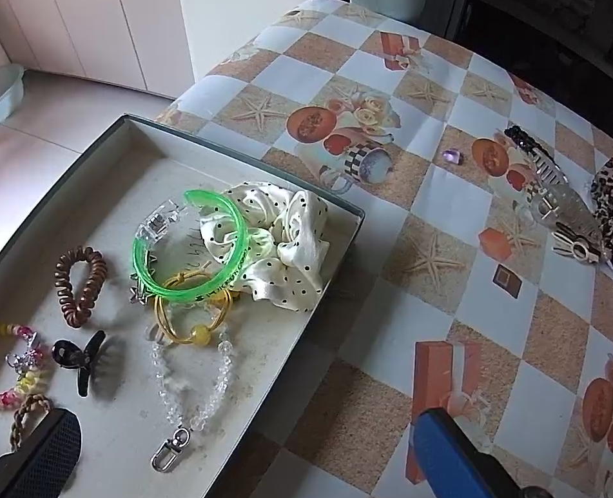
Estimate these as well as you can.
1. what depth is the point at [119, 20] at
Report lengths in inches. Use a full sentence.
From where the picture was taken, the point at [119, 20] is about 34in away.
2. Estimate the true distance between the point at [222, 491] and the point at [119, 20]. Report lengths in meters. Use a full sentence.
The segment joining the point at [222, 491] and the point at [119, 20] has a length of 1.11m.
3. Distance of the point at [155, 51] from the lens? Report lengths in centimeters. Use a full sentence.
From the viewpoint of this photo, the point at [155, 51] is 93cm away.
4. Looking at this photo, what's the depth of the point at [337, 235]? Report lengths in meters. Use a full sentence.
The depth of the point at [337, 235] is 0.26m.
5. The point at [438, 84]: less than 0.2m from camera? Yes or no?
no
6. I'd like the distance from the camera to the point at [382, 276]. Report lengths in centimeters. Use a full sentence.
Relative to the camera, the point at [382, 276] sits at a depth of 28cm.
